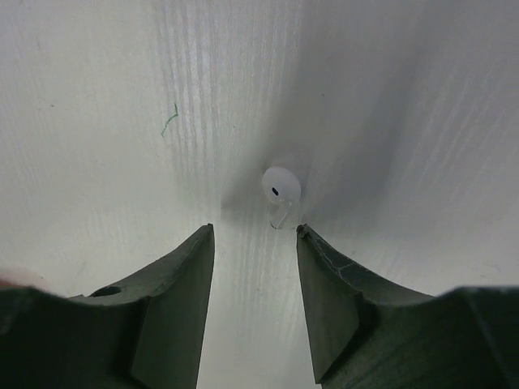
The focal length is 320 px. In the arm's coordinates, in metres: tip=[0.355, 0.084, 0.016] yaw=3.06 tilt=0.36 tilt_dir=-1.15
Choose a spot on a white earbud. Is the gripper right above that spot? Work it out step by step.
White earbud: pixel (280, 186)
Going straight down, the gripper lands at: (258, 222)
Gap right in the image: about 0.010 m
Gap up in the image: about 0.022 m
Image right, in the arm's axes = (cos(yaw), sin(yaw)) = (cos(3.06), sin(3.06)) = (-0.997, 0.082)
Image up, in the arm's axes = (-sin(yaw), cos(yaw)) = (-0.082, -0.997)
Move = gap right * image right + gap up * image up = 0.010 * (-0.997, 0.082) + 0.022 * (-0.082, -0.997) = (-0.012, -0.021) m
Goal = tip + move = (0.355, 0.084) + (-0.012, -0.021) = (0.343, 0.063) m
Distance to move = sqrt((-0.012)^2 + (-0.021)^2) = 0.024 m
Lined up (within 0.02 m)? 0.024 >= 0.02, so no
